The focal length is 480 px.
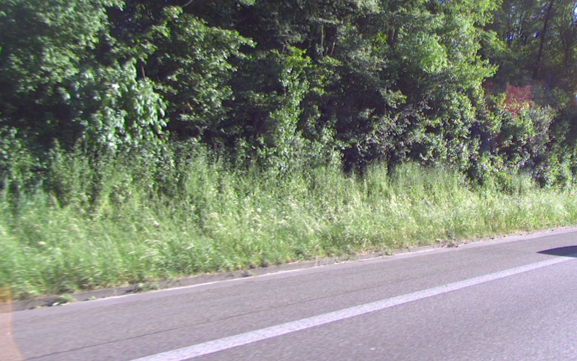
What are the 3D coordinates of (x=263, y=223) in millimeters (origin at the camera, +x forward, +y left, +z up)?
(10749, 549, -920)

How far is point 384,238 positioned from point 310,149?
15.5ft

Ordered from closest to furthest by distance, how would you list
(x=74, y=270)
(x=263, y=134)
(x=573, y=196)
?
1. (x=74, y=270)
2. (x=263, y=134)
3. (x=573, y=196)

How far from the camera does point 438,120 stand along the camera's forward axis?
19.6m

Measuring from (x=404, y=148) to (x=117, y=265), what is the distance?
13.1 meters

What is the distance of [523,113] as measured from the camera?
23.9 metres

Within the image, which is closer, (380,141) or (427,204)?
(427,204)

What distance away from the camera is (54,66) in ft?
34.4

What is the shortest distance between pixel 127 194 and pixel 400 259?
609 centimetres

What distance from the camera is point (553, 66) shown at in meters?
33.0

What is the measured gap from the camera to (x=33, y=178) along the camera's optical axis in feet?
34.2

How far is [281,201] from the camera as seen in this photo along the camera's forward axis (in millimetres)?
13240

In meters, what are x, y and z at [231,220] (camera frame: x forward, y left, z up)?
(10.17, 1.17, -0.80)

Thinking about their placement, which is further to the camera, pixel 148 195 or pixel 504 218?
pixel 504 218

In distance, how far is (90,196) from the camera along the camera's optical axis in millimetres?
10656

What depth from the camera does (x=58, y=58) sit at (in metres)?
10.5

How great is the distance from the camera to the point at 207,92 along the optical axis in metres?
13.0

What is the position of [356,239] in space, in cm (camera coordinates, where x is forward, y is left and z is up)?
(1075, -152, -128)

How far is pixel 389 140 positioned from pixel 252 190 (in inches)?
327

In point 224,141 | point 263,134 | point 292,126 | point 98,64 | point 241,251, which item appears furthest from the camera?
point 224,141

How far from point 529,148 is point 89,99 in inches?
871

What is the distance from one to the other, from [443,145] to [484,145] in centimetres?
361

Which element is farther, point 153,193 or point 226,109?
point 226,109
